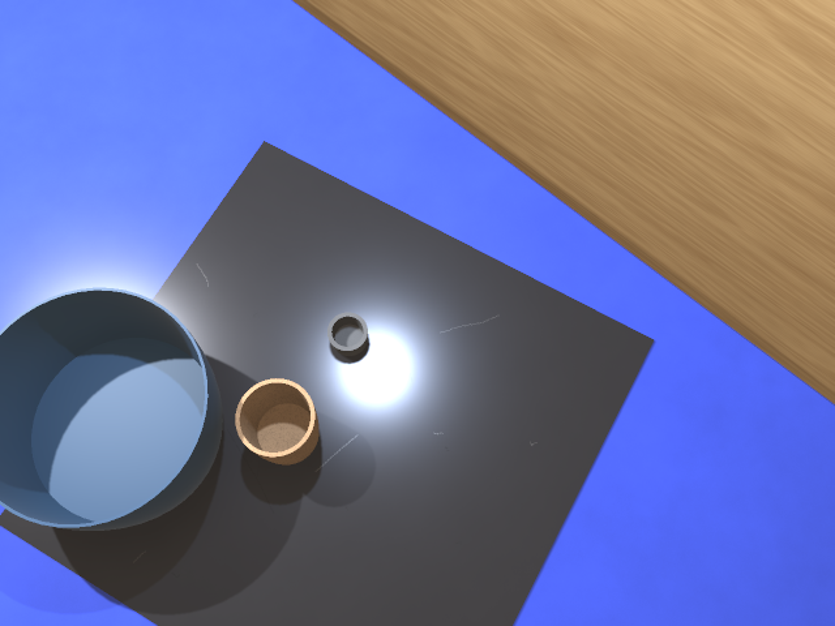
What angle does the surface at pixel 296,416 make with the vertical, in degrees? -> 90 degrees
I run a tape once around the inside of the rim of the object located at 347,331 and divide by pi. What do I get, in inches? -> 1 inch
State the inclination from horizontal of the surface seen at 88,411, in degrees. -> 0 degrees
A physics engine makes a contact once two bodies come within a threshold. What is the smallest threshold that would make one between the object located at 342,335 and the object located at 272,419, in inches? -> 2 inches
